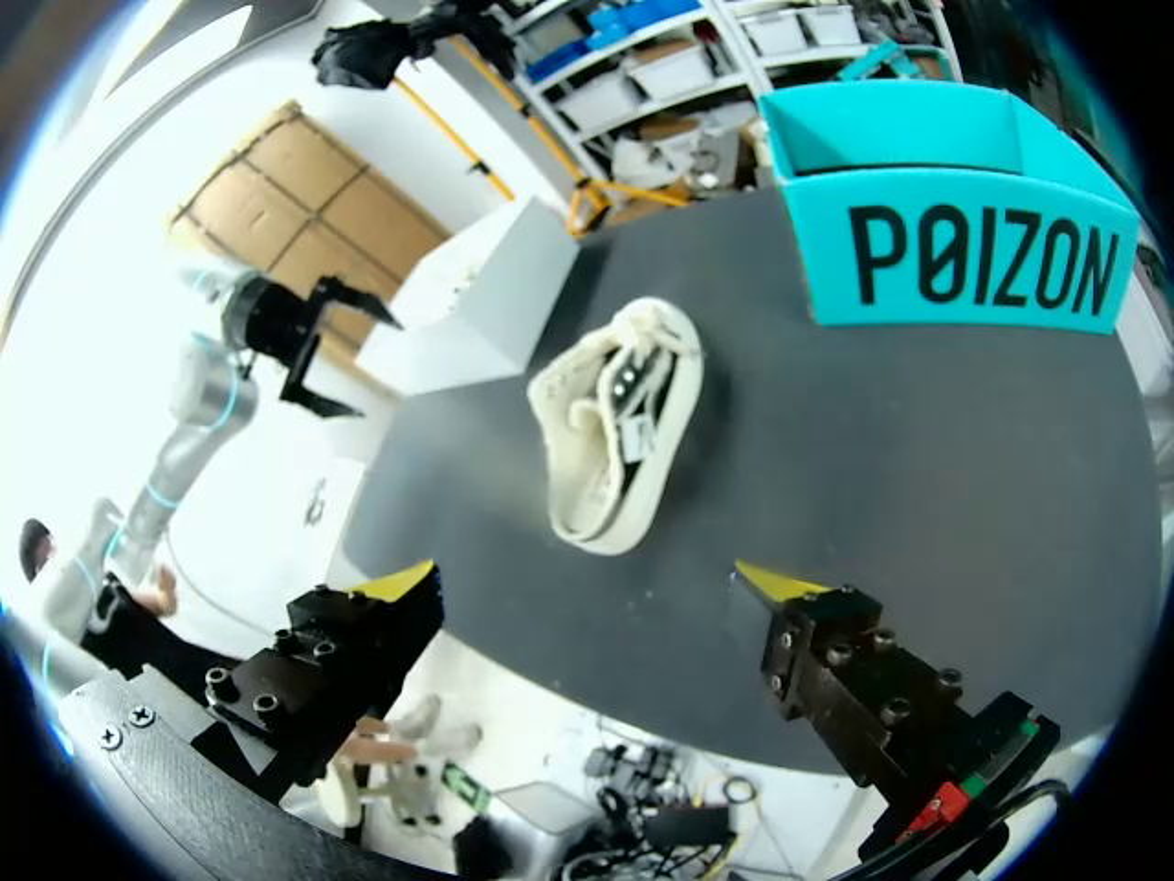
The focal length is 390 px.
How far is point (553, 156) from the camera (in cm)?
196.8
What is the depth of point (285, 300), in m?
0.27
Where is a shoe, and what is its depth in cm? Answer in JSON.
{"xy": [615, 421], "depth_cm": 29.4}
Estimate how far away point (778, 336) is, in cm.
33.5
